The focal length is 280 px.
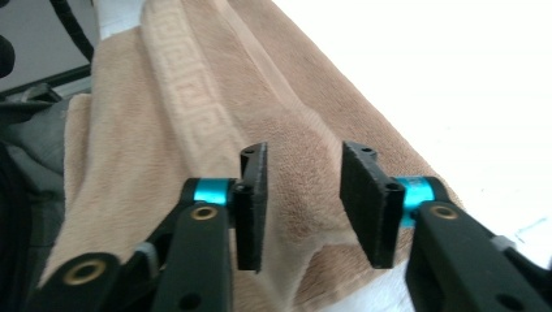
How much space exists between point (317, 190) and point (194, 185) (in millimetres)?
94

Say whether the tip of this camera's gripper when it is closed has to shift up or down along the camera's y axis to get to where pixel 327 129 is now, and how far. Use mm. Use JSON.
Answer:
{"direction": "up", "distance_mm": 25}

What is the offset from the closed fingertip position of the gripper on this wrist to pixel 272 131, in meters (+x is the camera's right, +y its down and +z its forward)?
(-0.011, -0.023, 0.083)

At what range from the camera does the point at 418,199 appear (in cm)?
7.9

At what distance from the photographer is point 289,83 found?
0.23 meters

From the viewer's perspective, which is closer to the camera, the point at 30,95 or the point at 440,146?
the point at 440,146

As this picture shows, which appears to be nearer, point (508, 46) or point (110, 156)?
point (110, 156)

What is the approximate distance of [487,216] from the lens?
0.554 feet

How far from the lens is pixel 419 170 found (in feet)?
0.57

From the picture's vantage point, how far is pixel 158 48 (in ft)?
0.81

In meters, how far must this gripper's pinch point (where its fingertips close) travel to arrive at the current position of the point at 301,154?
0.07

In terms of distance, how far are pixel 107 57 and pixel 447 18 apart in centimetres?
34.6

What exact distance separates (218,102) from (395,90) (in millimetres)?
144

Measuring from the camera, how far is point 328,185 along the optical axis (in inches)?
6.51

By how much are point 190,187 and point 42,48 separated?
5.704ft

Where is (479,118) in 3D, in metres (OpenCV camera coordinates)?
(0.152, -0.027, 0.209)

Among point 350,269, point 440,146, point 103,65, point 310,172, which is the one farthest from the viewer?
point 103,65

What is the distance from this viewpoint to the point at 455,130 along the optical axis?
0.675 feet

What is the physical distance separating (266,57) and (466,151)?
175mm

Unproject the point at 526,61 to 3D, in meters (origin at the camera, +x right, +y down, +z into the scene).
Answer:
(0.211, -0.079, 0.236)

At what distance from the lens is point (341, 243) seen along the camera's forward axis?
0.492 ft

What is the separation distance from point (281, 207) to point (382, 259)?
80mm

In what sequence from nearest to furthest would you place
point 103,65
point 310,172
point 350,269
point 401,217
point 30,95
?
point 401,217 → point 350,269 → point 310,172 → point 103,65 → point 30,95

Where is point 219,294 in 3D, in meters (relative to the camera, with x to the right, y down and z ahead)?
(-0.009, 0.023, 0.048)

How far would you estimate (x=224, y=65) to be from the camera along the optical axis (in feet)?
0.80

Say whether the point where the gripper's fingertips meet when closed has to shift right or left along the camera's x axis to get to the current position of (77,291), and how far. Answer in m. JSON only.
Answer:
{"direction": "left", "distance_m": 0.044}
